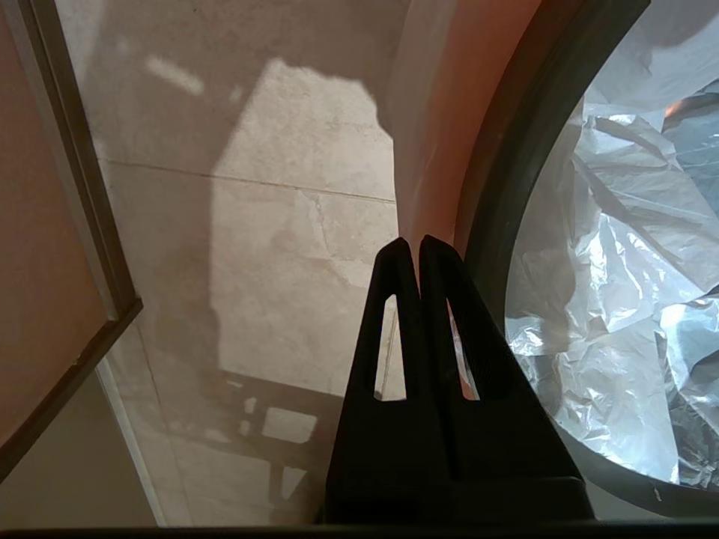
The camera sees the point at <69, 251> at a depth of 46 cm.
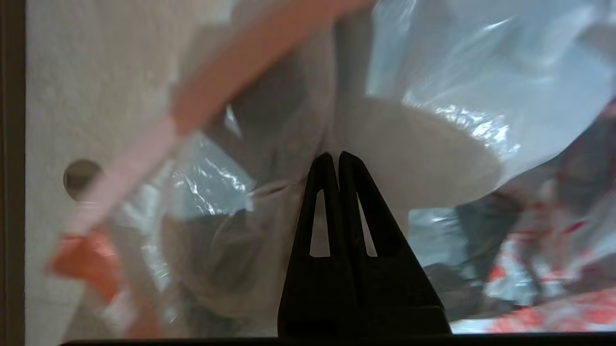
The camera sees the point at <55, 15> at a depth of 39 cm.
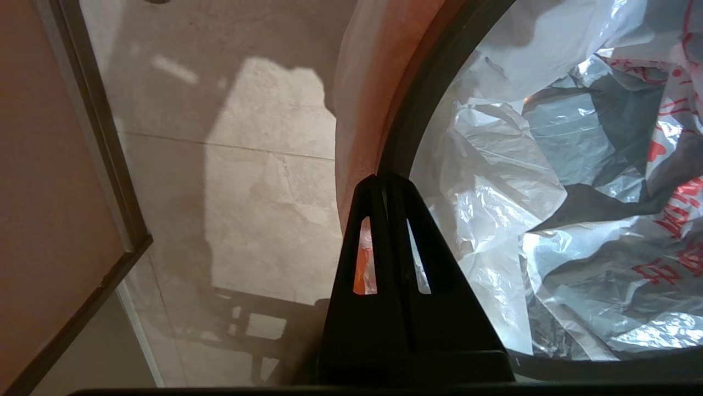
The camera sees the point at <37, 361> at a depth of 38 cm.
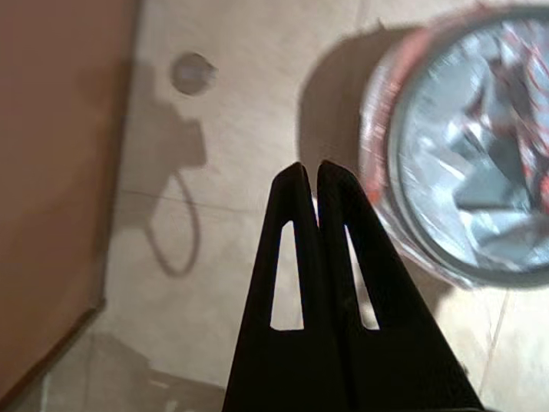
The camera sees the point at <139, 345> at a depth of 77 cm.
